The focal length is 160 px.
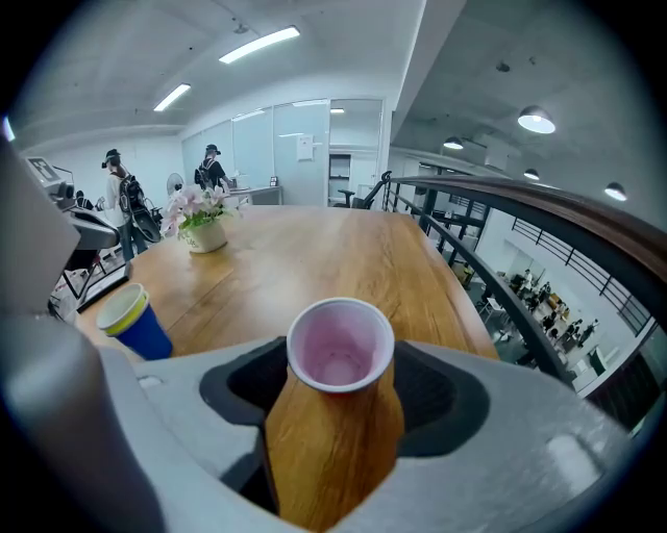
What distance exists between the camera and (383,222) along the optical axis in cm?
61.6

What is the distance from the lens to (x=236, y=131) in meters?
2.472

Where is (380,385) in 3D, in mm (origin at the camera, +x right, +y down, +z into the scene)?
(46, 125, 134)

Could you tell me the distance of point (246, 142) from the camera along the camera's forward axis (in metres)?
2.576

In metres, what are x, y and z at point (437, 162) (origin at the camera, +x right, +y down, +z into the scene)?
(3.359, -3.366, 4.187)

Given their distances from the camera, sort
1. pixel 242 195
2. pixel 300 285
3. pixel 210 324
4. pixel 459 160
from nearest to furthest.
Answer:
pixel 210 324 → pixel 300 285 → pixel 242 195 → pixel 459 160

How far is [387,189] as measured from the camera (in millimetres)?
3054

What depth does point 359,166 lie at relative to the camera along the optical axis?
4377mm

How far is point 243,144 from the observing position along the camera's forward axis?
2604 mm

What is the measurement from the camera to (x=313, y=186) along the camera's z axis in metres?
2.887

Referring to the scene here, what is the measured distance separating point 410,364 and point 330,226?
1.695 feet

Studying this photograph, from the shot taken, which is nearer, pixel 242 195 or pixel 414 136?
pixel 242 195

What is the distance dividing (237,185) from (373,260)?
10.282 feet

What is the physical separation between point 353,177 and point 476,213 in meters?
4.531

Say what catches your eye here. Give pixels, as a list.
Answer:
- red cup (339, 348)
- blue cup (133, 320)

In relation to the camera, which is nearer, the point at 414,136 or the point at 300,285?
the point at 300,285

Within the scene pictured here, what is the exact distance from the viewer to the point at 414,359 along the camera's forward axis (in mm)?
65

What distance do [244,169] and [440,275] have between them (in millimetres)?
4017
